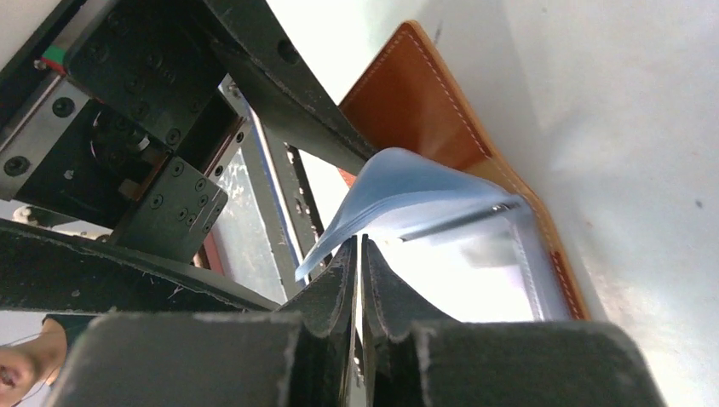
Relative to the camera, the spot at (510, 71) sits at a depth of 13.3 centimetres.
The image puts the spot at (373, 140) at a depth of 16.6 centimetres.
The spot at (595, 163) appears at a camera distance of 11.7 centimetres.
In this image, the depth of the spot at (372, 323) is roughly 6.9 centimetres.
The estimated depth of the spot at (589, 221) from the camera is 12.2 centimetres.
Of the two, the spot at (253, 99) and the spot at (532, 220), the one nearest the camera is the spot at (532, 220).
